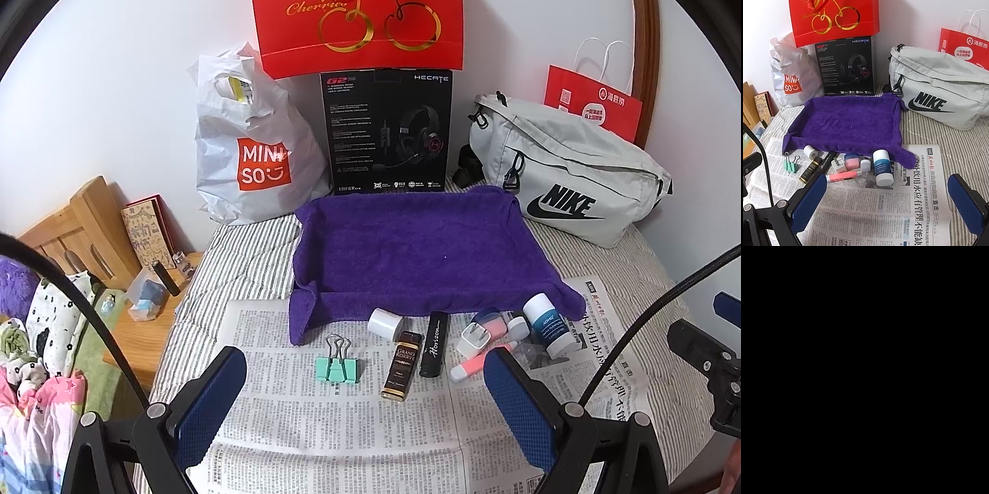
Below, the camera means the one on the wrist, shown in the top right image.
Which of the two, the point at (854, 243) or the blue-labelled bottle at pixel (882, 168), is further from the camera?
blue-labelled bottle at pixel (882, 168)

Which of the two, the point at (833, 96) or the point at (897, 58), is further from the camera?
point at (833, 96)

Which of the two, the point at (839, 113) or the point at (980, 180), is further from the camera?
point at (839, 113)

How far would I have to move to get from the point at (897, 58) to the blue-labelled bottle at pixel (882, 168) in a straight line in metres?
0.303

distance from the point at (854, 243) to the point at (833, 96) in metres?
0.452

Estimate the real-world distance between the point at (839, 113) and the point at (980, 180). Use metres.
0.462

Say the depth of the point at (985, 123). Use metres.
0.372

How far away from the viewer does the point at (796, 139) sit in metres?
0.369

